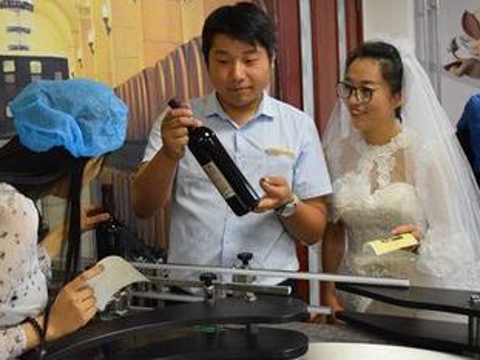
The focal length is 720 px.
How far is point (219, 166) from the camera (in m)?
1.644
